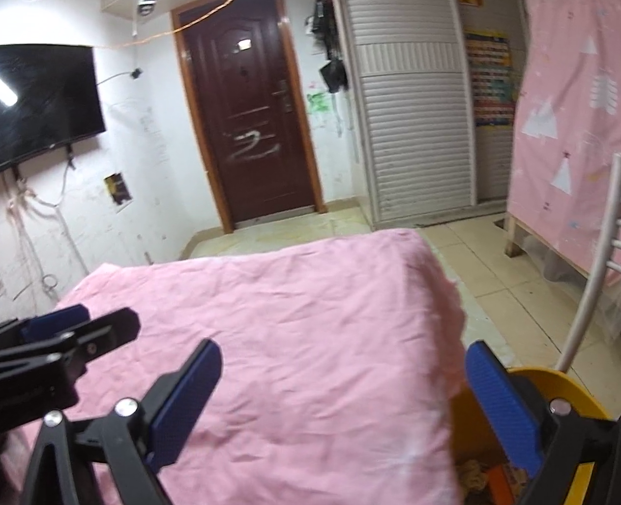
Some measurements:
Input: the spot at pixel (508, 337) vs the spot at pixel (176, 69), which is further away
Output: the spot at pixel (176, 69)
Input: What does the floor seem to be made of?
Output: Light-coloured tiles
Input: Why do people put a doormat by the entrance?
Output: To wipe dirt off shoes
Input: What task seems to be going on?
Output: Unclear, perhaps tidying a bedroom
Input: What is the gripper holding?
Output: The gripper isn't holding anything; its jaws are open and empty.
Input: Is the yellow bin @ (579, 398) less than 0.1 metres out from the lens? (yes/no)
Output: no
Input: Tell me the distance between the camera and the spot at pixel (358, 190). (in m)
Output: 2.22 metres
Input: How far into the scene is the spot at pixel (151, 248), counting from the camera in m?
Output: 1.85 metres
